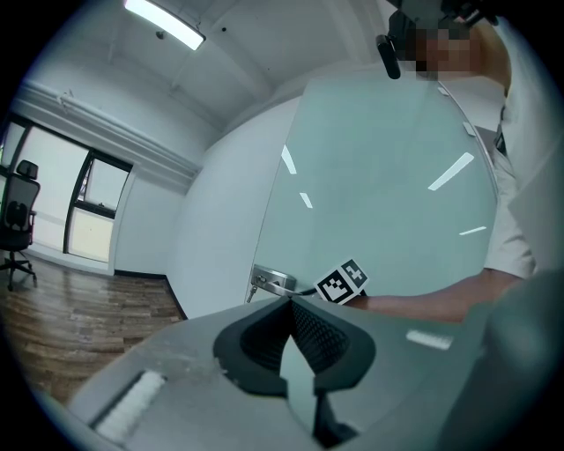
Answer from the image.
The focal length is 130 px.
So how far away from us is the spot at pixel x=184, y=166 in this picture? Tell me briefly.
Around 1.69 metres.
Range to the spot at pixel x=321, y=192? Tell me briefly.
It's about 0.48 metres away.
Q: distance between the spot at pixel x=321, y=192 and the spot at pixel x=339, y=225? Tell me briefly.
roughly 0.14 metres
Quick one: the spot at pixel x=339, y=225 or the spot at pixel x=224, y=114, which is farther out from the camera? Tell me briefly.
the spot at pixel x=224, y=114
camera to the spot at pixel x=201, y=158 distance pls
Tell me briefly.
1.94 metres from the camera.
